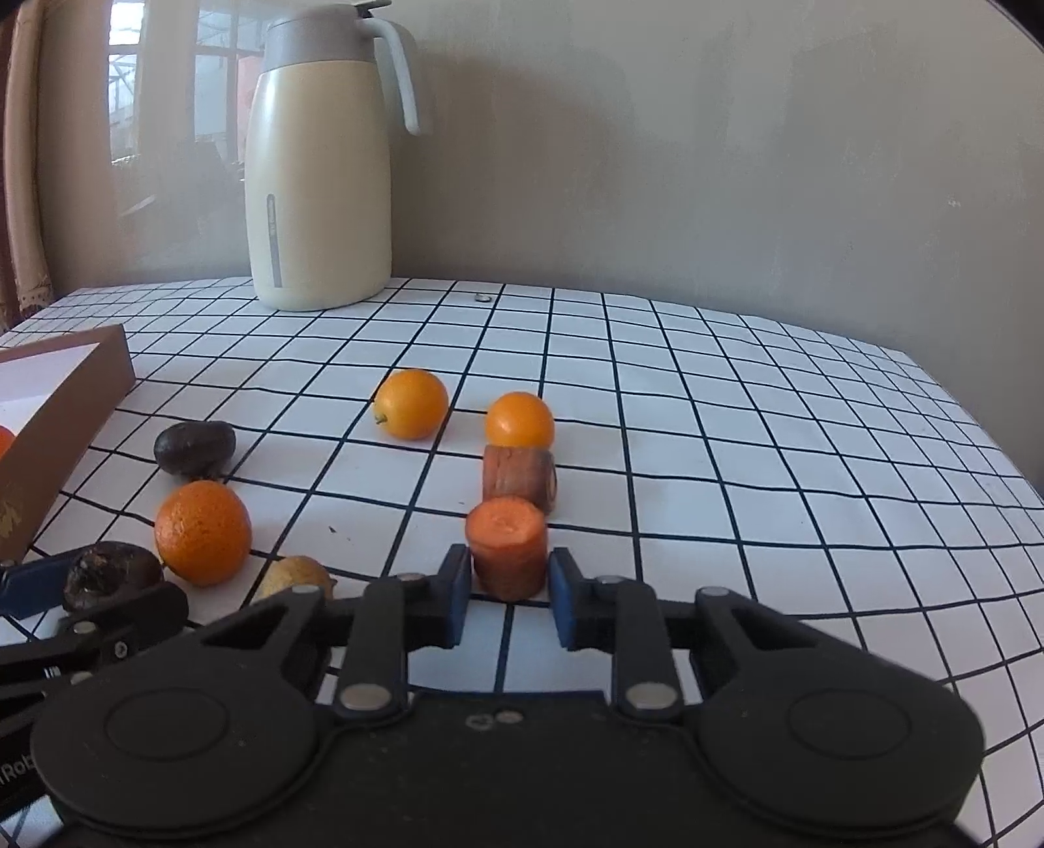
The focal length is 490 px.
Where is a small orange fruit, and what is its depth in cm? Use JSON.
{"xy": [520, 419], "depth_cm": 21.6}
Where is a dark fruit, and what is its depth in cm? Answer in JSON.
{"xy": [190, 449], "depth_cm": 18.6}
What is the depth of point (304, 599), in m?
0.084
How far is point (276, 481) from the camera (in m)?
0.207
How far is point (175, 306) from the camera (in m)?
0.399
